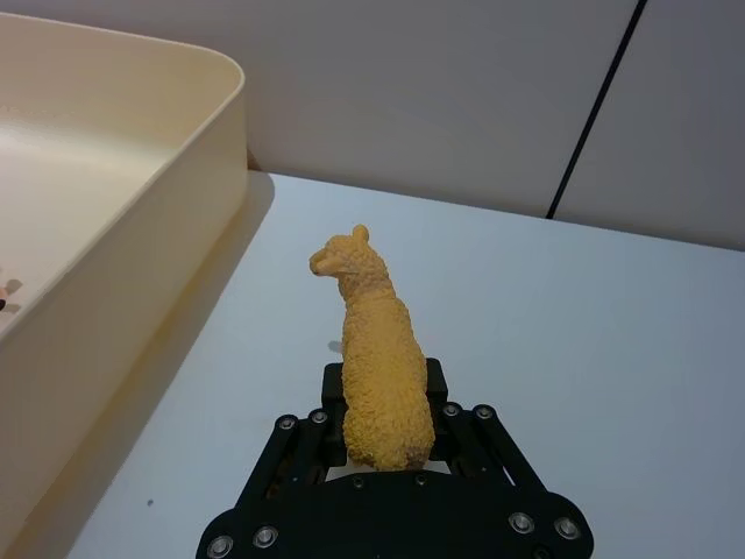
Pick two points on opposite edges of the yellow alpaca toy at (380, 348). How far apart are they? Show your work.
True span ≈ 2.6 cm
Edges: (343, 356), (416, 341)
Apparent span = sqrt((416 - 343)^2 + (356 - 341)^2) = 75 px
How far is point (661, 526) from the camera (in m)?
0.18
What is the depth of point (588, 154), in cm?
27.6
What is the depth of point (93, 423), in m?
0.18
